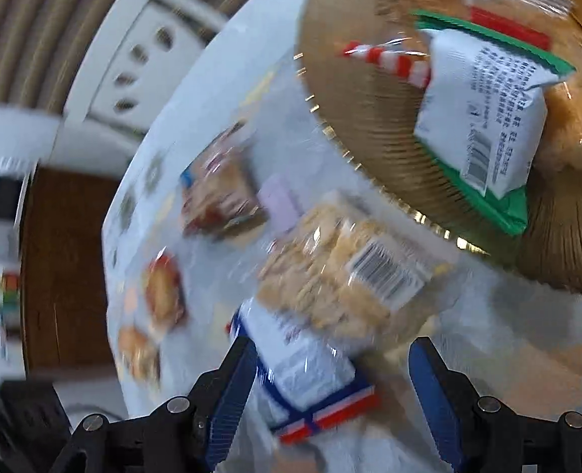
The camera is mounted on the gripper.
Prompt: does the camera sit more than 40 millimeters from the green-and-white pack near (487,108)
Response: Yep.

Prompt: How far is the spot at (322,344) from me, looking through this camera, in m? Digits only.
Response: 0.161

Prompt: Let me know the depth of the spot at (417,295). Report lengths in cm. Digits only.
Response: 15.1

